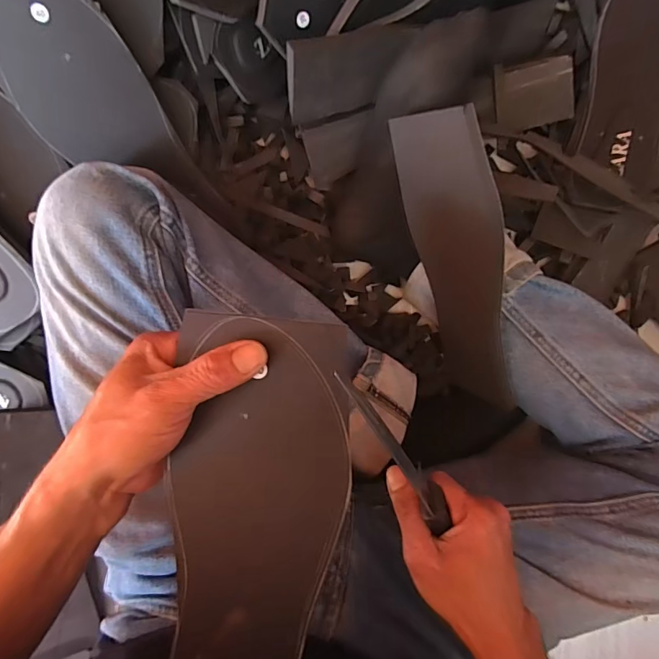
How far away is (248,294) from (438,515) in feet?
0.719

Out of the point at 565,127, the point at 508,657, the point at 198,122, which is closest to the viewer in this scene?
the point at 508,657

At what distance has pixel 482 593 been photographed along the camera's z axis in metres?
0.276

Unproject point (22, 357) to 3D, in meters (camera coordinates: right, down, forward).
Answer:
(-0.299, 0.027, 0.430)

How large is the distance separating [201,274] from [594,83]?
41.6 cm

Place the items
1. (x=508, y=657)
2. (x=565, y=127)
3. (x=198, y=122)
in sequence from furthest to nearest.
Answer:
1. (x=565, y=127)
2. (x=198, y=122)
3. (x=508, y=657)

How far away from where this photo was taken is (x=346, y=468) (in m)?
0.231

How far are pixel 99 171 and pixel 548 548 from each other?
453 millimetres

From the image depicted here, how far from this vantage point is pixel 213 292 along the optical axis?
352 mm

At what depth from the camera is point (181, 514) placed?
24.1cm

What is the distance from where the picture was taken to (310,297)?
16.56 inches

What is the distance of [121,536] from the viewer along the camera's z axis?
1.148 ft

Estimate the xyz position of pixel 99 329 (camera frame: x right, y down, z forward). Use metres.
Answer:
(-0.165, 0.000, 0.318)

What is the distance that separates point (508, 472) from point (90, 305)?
1.235 feet

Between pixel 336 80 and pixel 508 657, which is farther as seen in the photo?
pixel 336 80

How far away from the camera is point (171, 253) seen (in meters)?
0.338

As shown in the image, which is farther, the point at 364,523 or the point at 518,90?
the point at 518,90

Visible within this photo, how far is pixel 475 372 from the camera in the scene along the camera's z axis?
0.420m

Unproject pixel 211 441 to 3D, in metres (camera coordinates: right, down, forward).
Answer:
(-0.064, 0.061, 0.240)

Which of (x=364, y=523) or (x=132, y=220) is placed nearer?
(x=132, y=220)

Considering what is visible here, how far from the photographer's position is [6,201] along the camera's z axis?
0.369 m

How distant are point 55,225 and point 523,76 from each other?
427 mm

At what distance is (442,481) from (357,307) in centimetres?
21.4
